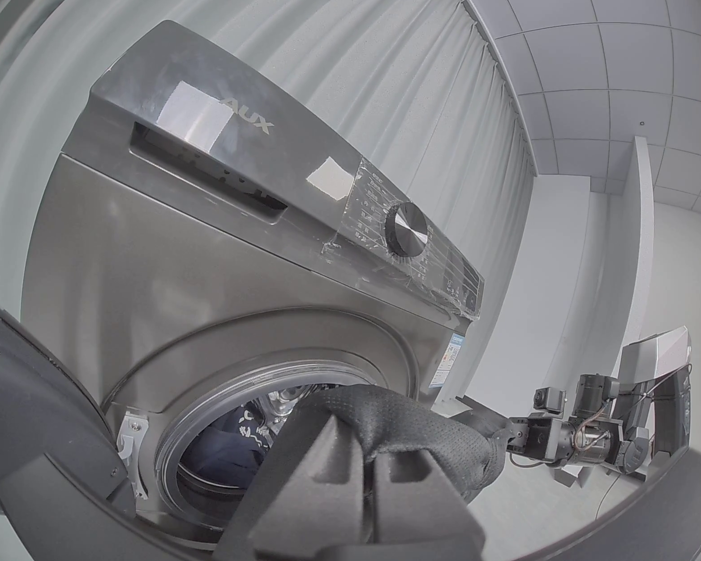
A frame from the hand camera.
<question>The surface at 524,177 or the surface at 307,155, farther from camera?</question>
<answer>surface at 524,177</answer>
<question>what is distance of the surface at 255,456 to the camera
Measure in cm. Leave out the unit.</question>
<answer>34.9</answer>
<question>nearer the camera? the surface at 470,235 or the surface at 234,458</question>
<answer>surface at 234,458</answer>
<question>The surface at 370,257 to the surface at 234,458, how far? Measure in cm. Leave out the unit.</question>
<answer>41.5</answer>
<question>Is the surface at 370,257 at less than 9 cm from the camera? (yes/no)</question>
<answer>no</answer>
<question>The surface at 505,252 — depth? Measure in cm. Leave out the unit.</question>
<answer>193.6</answer>
